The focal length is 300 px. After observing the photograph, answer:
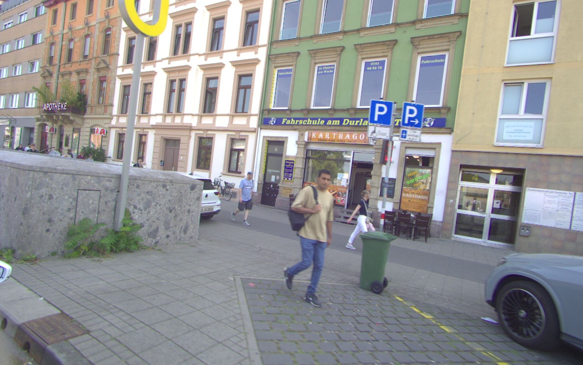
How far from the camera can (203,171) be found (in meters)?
18.0

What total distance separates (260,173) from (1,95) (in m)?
38.4

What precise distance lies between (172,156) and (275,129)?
831cm

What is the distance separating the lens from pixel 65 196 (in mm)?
4289

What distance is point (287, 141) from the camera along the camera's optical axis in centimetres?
1513

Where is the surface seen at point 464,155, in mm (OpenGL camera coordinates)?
(6388, 1241, -11143)

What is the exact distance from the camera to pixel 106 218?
481 centimetres

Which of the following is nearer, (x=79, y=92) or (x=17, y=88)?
(x=79, y=92)

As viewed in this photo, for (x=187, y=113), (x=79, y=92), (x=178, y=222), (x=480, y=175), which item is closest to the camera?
(x=178, y=222)

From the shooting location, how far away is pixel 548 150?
988 cm

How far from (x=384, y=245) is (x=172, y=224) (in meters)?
4.02

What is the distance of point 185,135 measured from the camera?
61.0 ft

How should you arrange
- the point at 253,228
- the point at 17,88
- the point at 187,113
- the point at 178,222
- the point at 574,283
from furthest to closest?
the point at 17,88 > the point at 187,113 > the point at 253,228 > the point at 178,222 > the point at 574,283

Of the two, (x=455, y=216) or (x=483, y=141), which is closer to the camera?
(x=483, y=141)

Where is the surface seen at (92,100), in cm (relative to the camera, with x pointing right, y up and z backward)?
(-1623, 705, -2429)

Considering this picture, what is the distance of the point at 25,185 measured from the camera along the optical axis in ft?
12.7

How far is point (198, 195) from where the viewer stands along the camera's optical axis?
6404mm

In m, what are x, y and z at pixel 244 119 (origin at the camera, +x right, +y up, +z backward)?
(-2.66, 3.77, -16.60)

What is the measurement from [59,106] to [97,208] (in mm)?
26865

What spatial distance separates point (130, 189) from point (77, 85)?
27.4 metres

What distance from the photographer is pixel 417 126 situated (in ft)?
17.8

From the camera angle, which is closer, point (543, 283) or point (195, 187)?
point (543, 283)

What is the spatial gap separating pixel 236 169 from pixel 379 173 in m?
8.02
